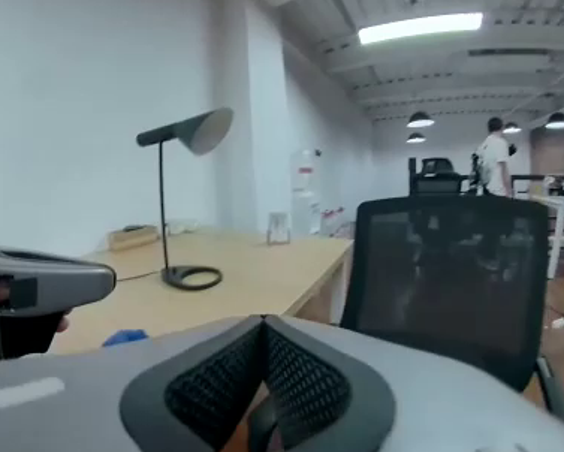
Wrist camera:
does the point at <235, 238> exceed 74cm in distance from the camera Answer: yep
